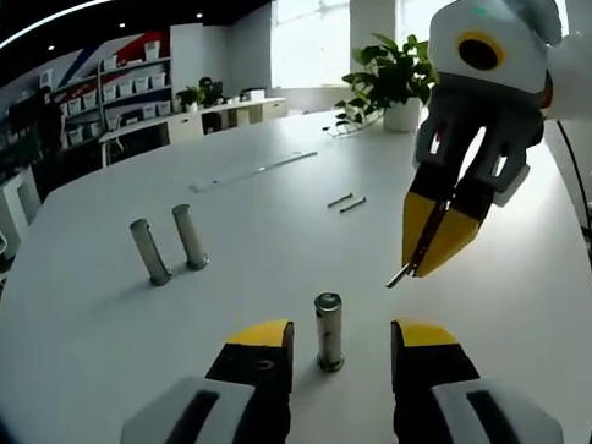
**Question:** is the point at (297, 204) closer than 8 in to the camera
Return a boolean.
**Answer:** false

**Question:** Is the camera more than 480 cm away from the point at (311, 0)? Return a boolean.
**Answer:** false

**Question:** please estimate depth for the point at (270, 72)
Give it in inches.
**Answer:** 154.5 in

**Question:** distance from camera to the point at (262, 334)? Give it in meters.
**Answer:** 0.099 m

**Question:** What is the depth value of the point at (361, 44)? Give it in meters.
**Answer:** 2.390 m

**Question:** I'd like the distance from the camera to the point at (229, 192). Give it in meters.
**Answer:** 0.420 m

